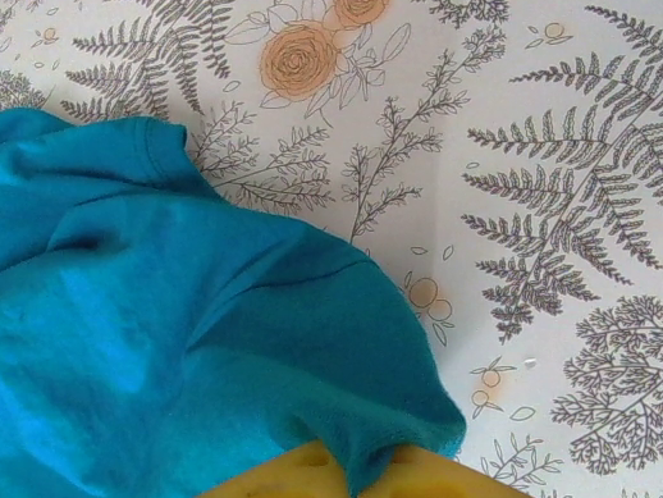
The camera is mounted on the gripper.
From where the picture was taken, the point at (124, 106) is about 271 millimetres away.
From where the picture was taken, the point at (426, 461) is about 76 millimetres away.
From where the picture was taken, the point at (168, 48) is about 270 millimetres away.
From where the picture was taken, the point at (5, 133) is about 259 millimetres away.
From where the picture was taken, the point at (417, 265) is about 210 millimetres away.
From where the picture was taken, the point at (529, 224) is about 200 millimetres away.
